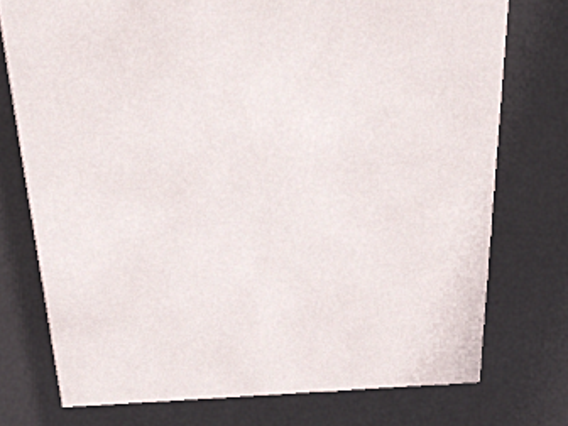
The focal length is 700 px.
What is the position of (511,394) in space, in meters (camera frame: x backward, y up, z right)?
(-0.293, -0.074, 0.091)

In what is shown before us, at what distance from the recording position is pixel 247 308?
23.3 centimetres

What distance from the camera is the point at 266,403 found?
0.927ft

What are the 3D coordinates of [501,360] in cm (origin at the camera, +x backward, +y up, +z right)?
(-28.9, -5.9, 8.5)

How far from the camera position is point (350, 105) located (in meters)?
0.220

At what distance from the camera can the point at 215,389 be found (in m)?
0.240

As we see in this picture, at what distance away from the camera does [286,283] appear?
0.232m

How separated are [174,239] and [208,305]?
0.084 feet

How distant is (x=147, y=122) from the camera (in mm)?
214

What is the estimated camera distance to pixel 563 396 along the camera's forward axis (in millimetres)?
296

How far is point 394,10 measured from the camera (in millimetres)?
214

